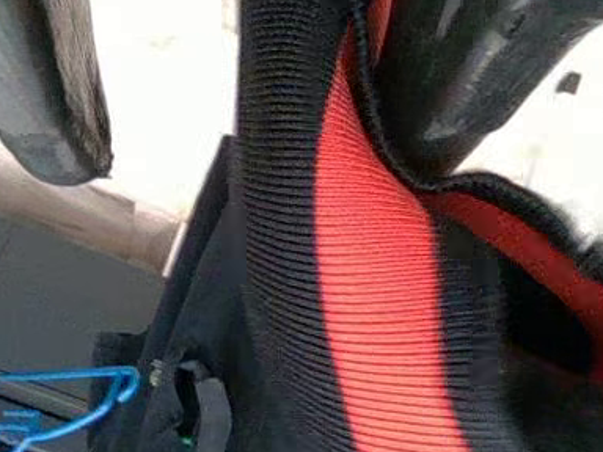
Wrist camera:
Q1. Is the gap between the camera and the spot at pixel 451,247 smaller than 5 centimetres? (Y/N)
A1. N

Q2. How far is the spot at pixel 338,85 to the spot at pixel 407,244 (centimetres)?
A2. I get 2.1 centimetres.

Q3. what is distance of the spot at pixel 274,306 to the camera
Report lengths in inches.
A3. I'd say 3.1 inches.

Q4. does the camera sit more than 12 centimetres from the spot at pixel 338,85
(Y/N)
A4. N

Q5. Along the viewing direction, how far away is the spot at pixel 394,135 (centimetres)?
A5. About 9.1 centimetres from the camera.

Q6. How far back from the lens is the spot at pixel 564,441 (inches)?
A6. 3.0 inches, roughly.

